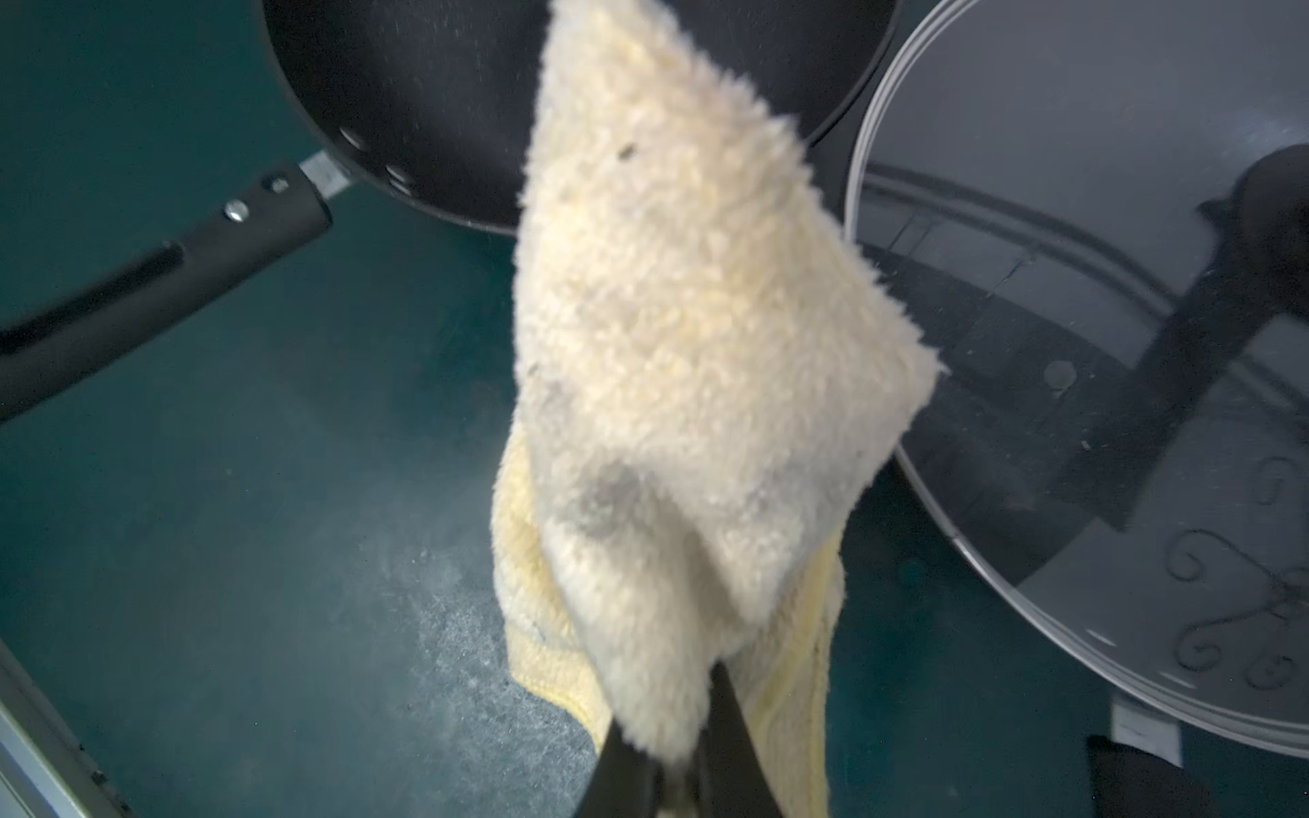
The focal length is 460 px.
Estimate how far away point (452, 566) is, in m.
0.248
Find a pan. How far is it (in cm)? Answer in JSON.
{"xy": [406, 78], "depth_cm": 24.2}
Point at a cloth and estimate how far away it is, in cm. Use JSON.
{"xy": [725, 373], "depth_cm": 5.9}
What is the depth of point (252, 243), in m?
0.183
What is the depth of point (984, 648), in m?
0.232
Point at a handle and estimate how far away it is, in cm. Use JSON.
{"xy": [206, 265], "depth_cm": 17.9}
